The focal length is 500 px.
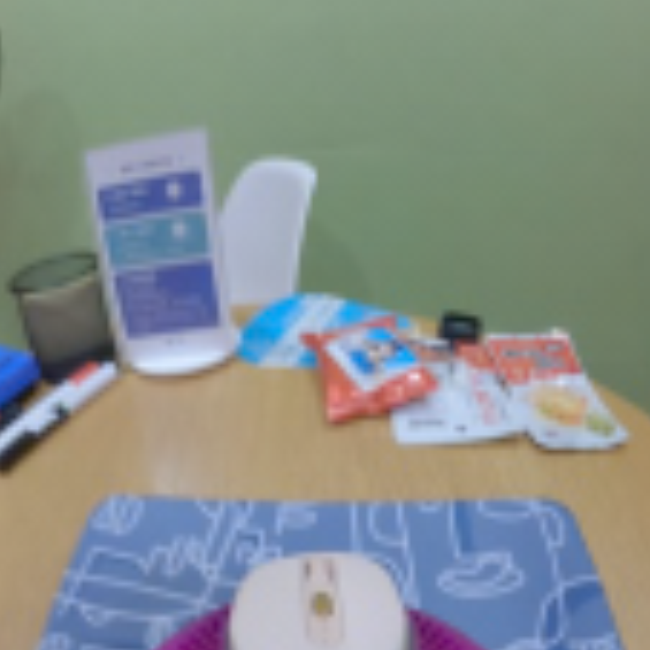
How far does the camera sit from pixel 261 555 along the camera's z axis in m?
0.250

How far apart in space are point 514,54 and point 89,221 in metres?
1.095

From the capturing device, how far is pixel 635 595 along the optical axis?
215mm

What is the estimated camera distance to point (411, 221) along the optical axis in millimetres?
1186

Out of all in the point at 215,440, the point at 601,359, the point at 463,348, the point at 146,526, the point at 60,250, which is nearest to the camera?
the point at 146,526

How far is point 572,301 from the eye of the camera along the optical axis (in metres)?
1.270

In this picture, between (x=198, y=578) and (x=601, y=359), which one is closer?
(x=198, y=578)

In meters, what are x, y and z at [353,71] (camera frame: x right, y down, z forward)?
(0.064, -0.574, 1.024)

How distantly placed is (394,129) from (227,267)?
0.503 meters

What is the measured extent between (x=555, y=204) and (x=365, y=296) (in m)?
0.546

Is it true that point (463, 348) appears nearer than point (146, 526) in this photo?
No

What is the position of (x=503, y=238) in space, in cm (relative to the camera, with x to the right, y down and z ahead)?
(44.2, -23.0, 120.1)

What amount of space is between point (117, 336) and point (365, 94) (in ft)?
2.777

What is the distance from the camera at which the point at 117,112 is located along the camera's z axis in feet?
3.412

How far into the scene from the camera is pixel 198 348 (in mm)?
424

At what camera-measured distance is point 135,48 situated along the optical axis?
97.0 cm

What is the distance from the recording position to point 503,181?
113.4 centimetres

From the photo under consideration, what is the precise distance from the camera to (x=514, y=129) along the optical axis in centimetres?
107.5

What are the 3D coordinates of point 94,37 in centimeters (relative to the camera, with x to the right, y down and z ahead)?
(-52.1, -71.3, 94.4)

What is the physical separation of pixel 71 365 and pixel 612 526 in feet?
1.454

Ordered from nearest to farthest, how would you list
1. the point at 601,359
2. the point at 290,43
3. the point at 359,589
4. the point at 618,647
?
the point at 359,589
the point at 618,647
the point at 290,43
the point at 601,359

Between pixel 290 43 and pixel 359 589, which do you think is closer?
pixel 359 589
